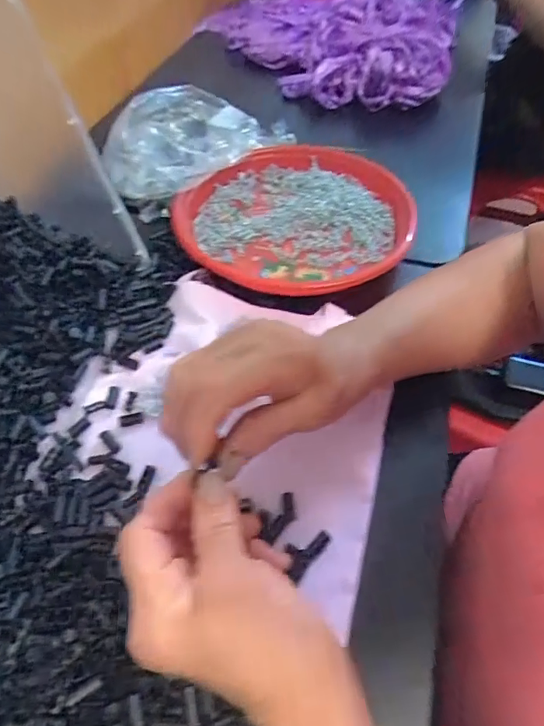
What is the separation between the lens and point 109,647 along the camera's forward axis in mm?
268

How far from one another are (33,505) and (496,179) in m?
1.064

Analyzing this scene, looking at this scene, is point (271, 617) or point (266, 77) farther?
point (266, 77)

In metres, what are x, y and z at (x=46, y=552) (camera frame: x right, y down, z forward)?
(-0.140, 0.117, 0.302)

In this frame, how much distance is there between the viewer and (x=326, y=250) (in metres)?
0.483

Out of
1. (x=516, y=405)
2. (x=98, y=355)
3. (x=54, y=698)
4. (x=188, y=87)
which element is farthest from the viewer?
(x=516, y=405)

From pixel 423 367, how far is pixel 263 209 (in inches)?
10.55

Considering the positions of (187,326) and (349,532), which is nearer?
(349,532)

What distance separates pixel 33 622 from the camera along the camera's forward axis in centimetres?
27.2

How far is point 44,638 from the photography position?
268 mm

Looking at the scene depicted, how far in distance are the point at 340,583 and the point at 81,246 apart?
1.133ft

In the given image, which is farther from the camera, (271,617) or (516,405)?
(516,405)

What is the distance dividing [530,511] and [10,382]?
357mm

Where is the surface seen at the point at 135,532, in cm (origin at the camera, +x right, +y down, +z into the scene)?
(-6.5, 8.1, 23.2)

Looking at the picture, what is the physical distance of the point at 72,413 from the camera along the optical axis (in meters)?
0.375

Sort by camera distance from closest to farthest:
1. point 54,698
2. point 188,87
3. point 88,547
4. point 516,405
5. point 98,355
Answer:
point 54,698
point 88,547
point 98,355
point 188,87
point 516,405

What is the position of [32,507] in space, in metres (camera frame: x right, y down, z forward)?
(-0.160, 0.096, 0.325)

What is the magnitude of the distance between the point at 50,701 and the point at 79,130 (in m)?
0.377

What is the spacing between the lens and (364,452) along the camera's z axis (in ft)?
1.160

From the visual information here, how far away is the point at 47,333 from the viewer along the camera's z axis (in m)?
0.389

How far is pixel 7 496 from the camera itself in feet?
1.056

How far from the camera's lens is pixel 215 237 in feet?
1.601

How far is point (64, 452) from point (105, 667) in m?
0.151
